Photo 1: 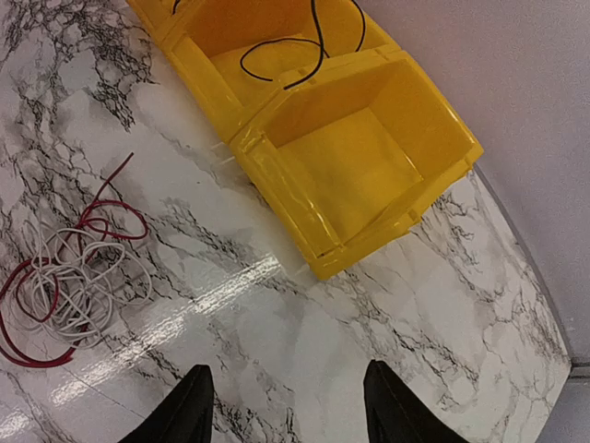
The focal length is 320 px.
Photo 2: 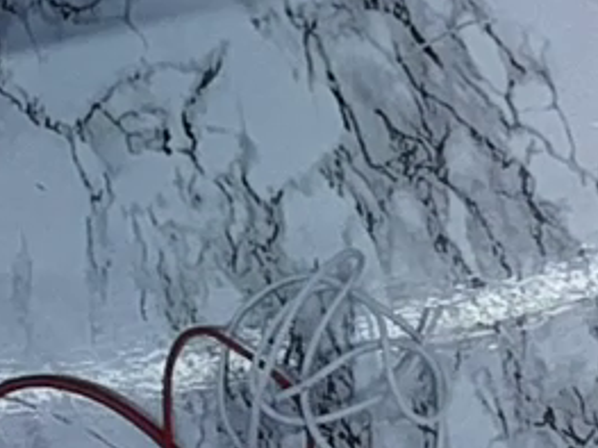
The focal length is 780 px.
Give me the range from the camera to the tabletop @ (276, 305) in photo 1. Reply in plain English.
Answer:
Seen from the camera, the tabletop @ (276, 305) in photo 1 lies at a depth of 22.8cm.
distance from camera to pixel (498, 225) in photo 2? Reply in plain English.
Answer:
From where the picture was taken, pixel (498, 225) in photo 2 is about 20.1cm away.
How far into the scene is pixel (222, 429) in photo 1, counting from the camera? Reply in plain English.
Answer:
Relative to the camera, pixel (222, 429) in photo 1 sits at a depth of 18.7cm.
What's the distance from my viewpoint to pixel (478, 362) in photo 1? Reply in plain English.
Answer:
The distance from the camera to pixel (478, 362) in photo 1 is 26.1cm.
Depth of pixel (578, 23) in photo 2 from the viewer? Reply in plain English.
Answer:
Pixel (578, 23) in photo 2 is at a depth of 20.8cm.
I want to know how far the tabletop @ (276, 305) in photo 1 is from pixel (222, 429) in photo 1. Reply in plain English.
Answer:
A straight line from the tabletop @ (276, 305) in photo 1 to pixel (222, 429) in photo 1 would be 10.1cm long.
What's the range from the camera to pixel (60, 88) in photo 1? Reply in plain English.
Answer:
Pixel (60, 88) in photo 1 sits 23.1cm from the camera.
